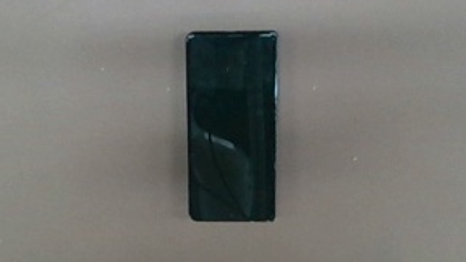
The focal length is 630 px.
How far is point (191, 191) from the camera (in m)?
0.517
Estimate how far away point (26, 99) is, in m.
0.510
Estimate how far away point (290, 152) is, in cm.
51.8
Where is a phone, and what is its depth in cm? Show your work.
Pixel: (232, 125)
Opposite edges: (232, 31), (232, 220)
Span in the image = 220 - 31 = 189 px
Physical span: about 15.8 cm
Depth = focal length * physical span / span in the image = 630 * 15.8 / 189 = 52.7 cm
